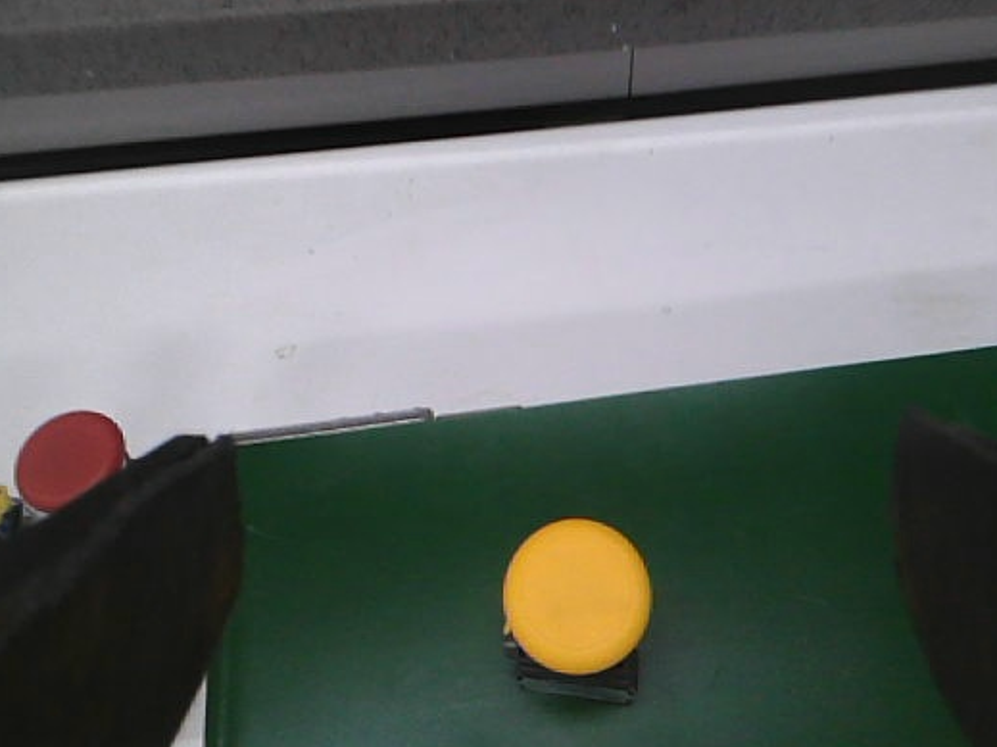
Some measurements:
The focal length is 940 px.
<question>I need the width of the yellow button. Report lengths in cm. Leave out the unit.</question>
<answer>3.9</answer>
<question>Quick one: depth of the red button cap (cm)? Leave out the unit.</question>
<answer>33.3</answer>
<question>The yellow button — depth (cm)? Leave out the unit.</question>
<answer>24.9</answer>
